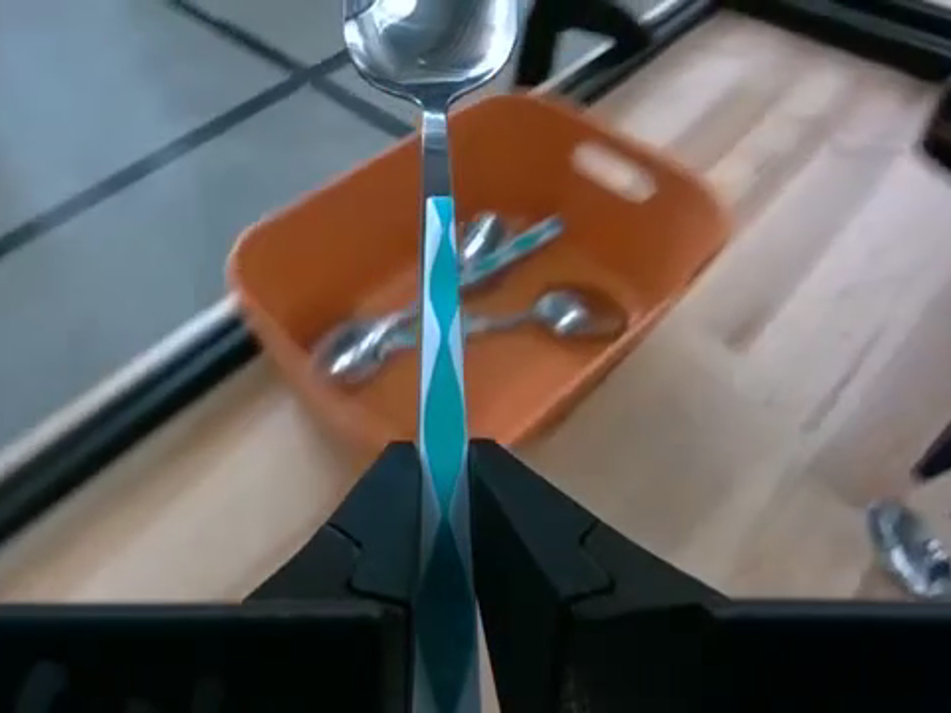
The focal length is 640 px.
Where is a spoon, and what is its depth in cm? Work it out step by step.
Position in the image: (914, 557)
Endpoints: (888, 573), (933, 537)
Size in pixels = sqrt((933 - 888)^2 + (573 - 537)^2) = 58 px
Actual size: about 2.4 cm
Distance from the camera = focal length * actual size / size in pixels = 640 * 2.4 / 58 = 26.5 cm
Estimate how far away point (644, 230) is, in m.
0.328
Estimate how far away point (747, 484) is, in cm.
29.3
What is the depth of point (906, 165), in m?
0.422
